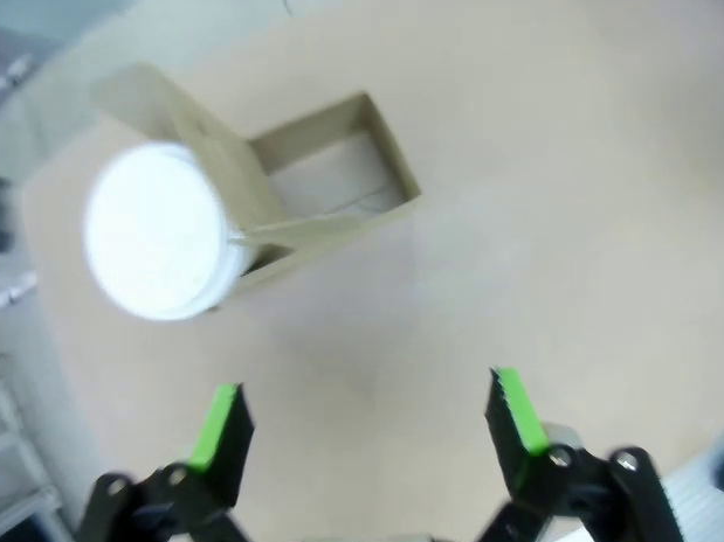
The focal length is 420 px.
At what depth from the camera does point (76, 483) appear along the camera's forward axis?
1286mm

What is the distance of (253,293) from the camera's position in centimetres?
37.1

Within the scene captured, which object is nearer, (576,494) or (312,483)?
(576,494)

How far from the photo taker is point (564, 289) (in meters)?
0.359

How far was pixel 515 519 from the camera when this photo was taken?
74 millimetres

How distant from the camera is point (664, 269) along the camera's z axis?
13.92 inches

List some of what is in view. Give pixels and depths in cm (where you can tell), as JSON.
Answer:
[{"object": "carrier", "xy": [339, 182], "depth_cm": 36.8}, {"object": "handle panel", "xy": [192, 130]}, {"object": "shorter cup", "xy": [164, 229], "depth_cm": 18.4}]

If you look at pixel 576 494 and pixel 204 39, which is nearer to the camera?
pixel 576 494

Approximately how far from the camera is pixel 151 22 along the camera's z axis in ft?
4.424

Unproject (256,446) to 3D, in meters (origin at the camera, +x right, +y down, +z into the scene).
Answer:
(-0.100, 0.166, 0.369)

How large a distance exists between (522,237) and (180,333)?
32.7 centimetres

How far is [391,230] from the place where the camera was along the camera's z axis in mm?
366

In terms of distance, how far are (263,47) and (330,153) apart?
0.136 metres

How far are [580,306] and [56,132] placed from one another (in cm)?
189.1

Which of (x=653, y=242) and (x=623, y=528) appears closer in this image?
(x=623, y=528)

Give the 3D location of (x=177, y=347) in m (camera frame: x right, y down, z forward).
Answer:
(-0.176, 0.073, 0.374)

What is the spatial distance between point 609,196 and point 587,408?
206 millimetres

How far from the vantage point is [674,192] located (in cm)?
35.4
